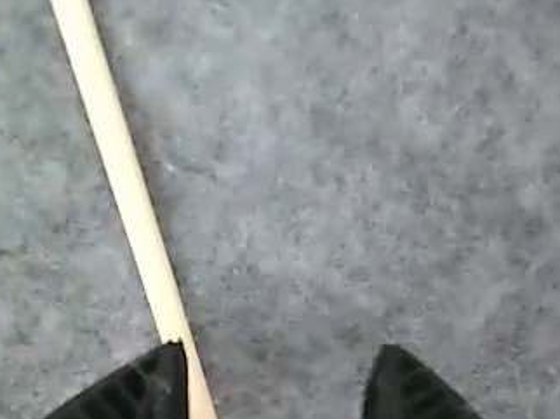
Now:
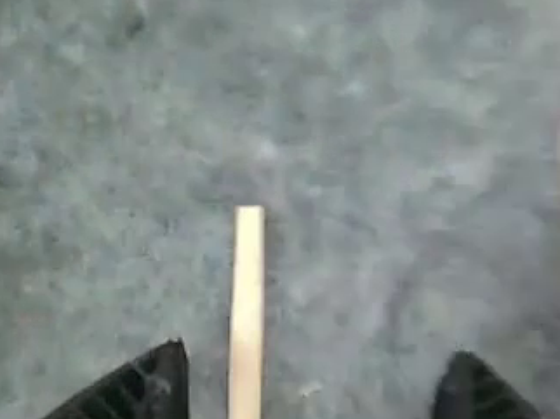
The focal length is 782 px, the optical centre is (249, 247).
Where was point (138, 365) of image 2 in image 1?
on the gripper
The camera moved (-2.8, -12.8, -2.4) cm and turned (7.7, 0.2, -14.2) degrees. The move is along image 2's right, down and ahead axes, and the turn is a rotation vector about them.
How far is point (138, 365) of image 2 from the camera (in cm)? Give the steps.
Match in image 1: it moves with the camera, so can't triangulate
Estimated depth ≈ 11.9 cm
